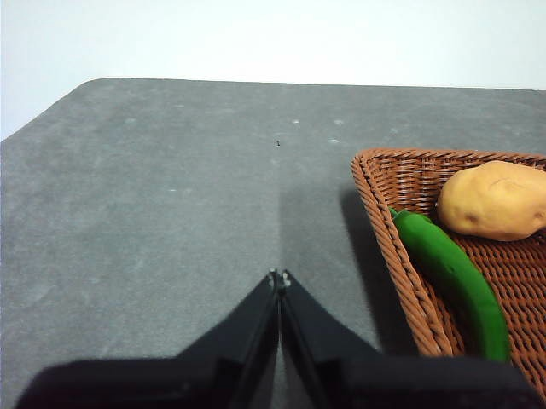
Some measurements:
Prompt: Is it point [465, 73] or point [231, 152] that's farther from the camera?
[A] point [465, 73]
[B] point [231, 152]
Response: [A]

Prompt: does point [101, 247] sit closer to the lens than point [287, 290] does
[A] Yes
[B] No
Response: [B]

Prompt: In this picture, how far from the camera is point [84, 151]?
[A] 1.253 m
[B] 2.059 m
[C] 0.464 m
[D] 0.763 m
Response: [C]

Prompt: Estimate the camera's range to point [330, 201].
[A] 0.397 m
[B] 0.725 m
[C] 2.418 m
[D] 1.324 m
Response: [A]

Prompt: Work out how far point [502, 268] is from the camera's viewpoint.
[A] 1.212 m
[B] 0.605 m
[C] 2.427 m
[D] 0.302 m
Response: [D]

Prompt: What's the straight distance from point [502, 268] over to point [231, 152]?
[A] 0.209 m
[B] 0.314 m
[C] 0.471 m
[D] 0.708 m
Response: [B]

